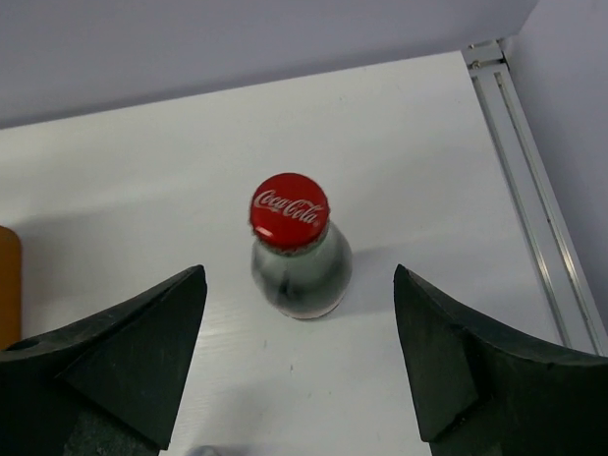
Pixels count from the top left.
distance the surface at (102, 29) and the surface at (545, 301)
approx. 509 mm

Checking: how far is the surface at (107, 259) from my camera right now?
approx. 412 mm

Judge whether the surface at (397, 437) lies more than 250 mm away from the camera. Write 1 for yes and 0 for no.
1

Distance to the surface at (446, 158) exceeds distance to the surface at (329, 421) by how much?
approx. 62 mm

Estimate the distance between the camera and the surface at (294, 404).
approx. 371 mm

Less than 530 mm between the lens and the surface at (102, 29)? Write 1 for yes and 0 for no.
1

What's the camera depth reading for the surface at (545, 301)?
approx. 388 mm

